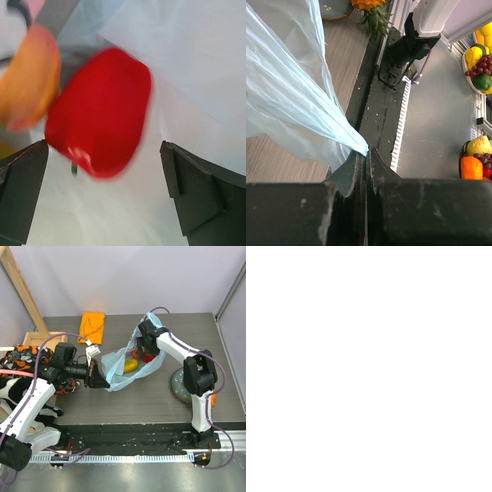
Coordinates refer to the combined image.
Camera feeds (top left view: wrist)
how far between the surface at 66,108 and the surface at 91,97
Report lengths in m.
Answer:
Best guess: 0.020 m.
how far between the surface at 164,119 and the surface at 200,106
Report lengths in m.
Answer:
Best guess: 0.040 m.
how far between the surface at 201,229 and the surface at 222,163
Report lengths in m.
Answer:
Best guess: 0.178 m.
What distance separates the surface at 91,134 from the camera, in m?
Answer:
0.141 m from the camera.
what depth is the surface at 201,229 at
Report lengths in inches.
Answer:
That's 3.7 in.
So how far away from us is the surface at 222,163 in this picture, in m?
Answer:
Estimated at 0.250 m.
